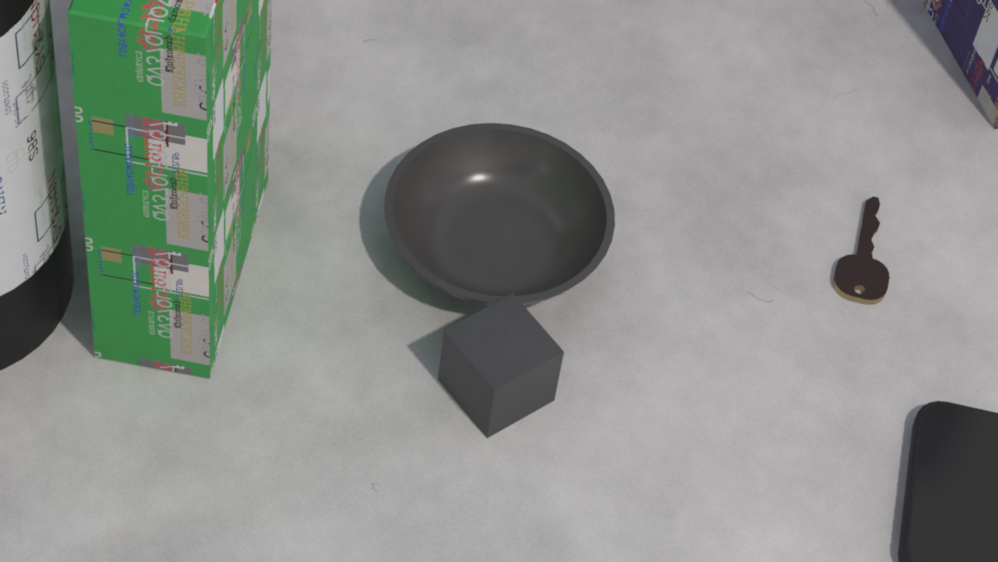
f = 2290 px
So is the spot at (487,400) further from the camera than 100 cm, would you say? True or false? false
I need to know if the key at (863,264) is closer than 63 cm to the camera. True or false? false
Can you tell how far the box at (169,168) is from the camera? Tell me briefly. 70.0 cm, roughly.
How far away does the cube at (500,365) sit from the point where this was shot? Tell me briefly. 76.5 cm, roughly.
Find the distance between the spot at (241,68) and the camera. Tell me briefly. I'd say 72.8 cm.
